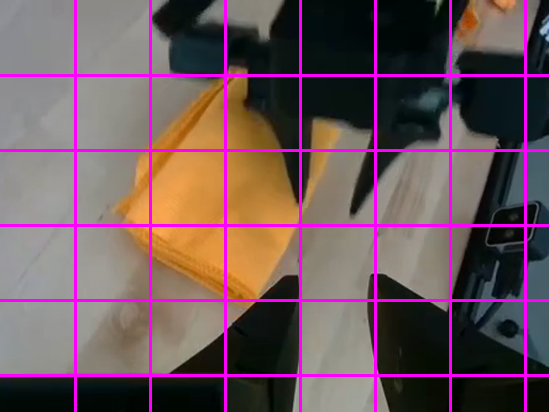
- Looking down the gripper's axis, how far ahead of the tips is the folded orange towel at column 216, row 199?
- 14.1 cm
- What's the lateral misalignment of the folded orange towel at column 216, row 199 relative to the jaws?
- Left: 5.7 cm
